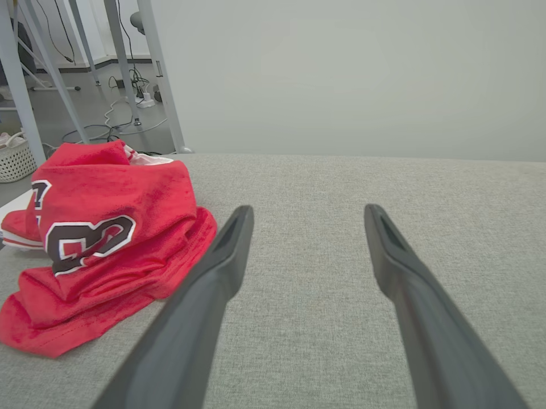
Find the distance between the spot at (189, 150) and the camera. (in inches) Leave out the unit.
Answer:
29.9
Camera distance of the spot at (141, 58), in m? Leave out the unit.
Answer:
2.747
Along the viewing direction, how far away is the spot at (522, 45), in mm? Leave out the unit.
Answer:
488
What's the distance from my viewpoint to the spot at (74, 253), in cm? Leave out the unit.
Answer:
22.0
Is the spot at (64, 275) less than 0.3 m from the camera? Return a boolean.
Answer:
true
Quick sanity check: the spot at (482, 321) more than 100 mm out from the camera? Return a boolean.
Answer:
true
